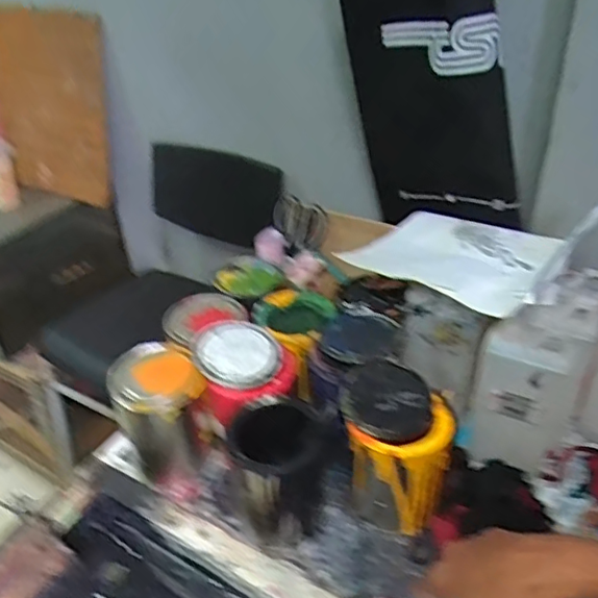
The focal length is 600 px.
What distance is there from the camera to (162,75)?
1425 mm

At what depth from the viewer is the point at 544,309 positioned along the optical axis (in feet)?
2.258

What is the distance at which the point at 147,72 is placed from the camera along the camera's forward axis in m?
1.436

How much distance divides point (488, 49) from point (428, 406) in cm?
44.2

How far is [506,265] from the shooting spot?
0.727 metres

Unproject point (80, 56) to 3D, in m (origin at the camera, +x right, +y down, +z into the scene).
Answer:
(-0.434, -0.482, 1.201)

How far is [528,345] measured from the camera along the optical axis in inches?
25.70

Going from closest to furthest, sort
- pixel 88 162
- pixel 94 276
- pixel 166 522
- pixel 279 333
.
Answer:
pixel 166 522 < pixel 279 333 < pixel 88 162 < pixel 94 276

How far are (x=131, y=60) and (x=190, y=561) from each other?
3.913 feet

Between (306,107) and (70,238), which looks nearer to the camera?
(306,107)

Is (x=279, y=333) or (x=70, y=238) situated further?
(x=70, y=238)

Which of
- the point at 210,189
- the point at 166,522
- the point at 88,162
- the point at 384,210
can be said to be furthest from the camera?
the point at 88,162

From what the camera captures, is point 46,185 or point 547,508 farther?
point 46,185

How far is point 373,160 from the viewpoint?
3.108 ft

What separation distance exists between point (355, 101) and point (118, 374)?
1.688ft

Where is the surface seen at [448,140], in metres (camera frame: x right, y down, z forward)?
(0.231, -0.245, 0.933)

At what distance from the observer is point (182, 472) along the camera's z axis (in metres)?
0.766

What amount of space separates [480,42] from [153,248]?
85.9 centimetres

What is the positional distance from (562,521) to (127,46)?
1.301 metres

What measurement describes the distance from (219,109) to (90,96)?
0.964ft

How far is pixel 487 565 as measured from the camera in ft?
1.361

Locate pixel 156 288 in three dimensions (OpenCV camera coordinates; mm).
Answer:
(-310, -24, 1316)

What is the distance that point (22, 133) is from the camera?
4.356ft
